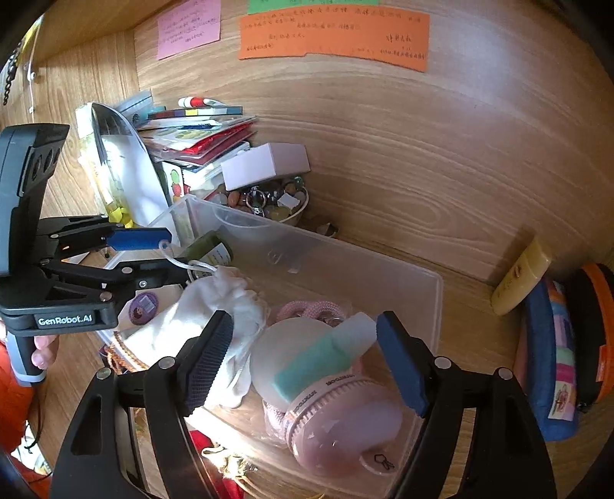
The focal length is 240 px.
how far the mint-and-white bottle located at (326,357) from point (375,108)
22 cm
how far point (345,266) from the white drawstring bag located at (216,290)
11 cm
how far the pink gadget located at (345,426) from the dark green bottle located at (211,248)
19 cm
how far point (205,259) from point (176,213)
6 cm
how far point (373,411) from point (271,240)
17 cm
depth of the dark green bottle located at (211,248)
22 cm
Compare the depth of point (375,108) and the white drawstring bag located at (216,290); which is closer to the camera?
the white drawstring bag located at (216,290)
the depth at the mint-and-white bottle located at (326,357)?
12 cm
